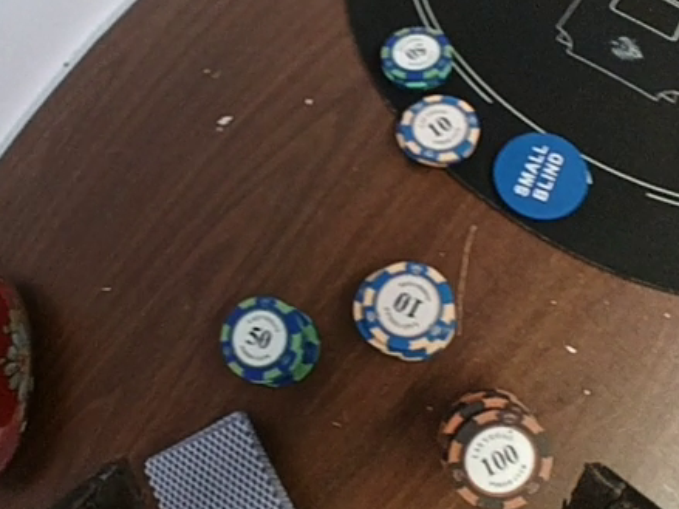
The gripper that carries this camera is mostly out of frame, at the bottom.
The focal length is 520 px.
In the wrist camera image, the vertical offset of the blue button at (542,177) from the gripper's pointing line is 10 mm up.
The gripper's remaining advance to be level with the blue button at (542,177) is 176 mm.
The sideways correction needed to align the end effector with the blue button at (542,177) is 94 mm to the right.
